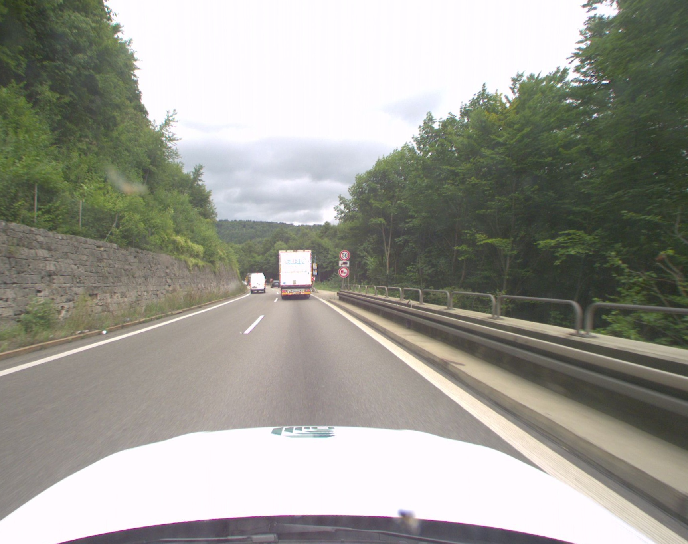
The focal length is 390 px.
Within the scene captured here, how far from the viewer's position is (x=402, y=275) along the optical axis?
1162 inches

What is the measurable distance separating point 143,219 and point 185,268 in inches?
230

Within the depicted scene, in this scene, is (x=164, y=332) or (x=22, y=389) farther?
(x=164, y=332)

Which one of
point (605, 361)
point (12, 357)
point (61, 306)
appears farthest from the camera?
point (61, 306)

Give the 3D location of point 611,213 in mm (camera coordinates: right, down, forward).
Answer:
(8714, -1888, 14043)

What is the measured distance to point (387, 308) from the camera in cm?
1321

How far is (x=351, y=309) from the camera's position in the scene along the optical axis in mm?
17832

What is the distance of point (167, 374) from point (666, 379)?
621cm

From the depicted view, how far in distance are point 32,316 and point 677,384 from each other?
1220 centimetres

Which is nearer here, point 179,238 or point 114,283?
point 114,283

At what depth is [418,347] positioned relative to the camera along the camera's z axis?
26.3ft

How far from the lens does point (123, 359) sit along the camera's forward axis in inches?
290

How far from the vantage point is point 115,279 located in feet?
48.8

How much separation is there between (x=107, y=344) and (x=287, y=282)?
803 inches

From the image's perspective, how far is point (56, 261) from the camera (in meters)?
11.2

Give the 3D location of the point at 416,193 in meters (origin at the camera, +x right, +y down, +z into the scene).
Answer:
(3.71, -4.08, 21.29)

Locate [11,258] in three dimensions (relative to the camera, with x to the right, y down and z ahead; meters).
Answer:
(-8.89, -0.37, 9.32)

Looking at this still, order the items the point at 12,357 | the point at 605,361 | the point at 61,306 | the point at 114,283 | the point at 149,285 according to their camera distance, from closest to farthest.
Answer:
the point at 605,361, the point at 12,357, the point at 61,306, the point at 114,283, the point at 149,285

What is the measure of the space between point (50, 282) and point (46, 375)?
20.2 ft

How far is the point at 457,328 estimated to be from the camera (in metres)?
7.69

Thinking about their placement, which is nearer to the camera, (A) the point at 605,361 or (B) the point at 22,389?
(A) the point at 605,361

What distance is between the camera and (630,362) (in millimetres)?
3867

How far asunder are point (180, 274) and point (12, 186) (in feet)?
46.0
